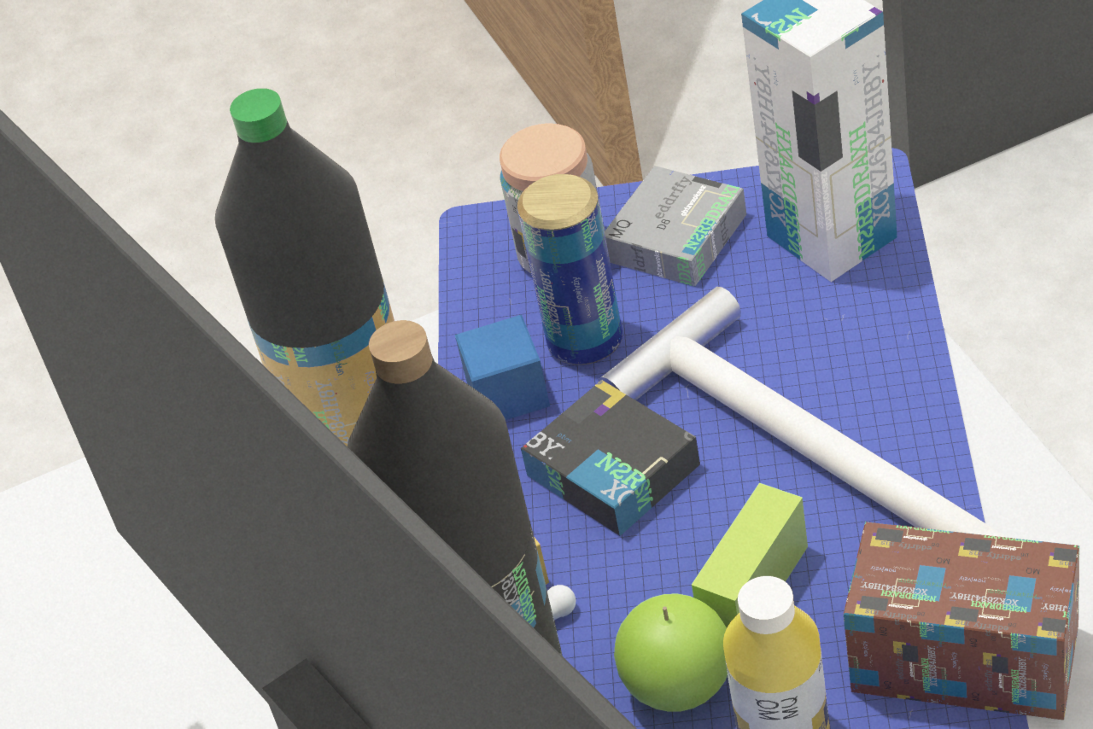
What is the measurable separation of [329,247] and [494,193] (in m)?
1.795

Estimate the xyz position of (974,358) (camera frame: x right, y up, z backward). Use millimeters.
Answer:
(516, 7, -2824)

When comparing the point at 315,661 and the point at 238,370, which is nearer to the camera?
the point at 238,370

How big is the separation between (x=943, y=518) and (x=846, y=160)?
26.8 centimetres

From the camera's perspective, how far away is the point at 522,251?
165.6cm

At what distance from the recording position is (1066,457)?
2694 mm

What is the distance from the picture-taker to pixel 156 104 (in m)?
3.427

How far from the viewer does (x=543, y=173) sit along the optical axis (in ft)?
5.243

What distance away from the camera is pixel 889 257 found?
163.0 centimetres

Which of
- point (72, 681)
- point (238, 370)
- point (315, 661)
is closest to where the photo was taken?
point (238, 370)

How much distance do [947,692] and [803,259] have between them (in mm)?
390

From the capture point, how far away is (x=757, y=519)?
1.421 meters

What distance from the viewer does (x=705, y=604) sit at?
1.377 m

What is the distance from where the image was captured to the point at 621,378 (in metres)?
1.552

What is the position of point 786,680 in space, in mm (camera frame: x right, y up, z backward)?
(132, -174, -1289)

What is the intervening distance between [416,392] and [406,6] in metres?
2.371

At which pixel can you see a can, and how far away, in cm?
(570, 268), 153.3 cm

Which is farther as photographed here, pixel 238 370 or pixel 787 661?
pixel 787 661
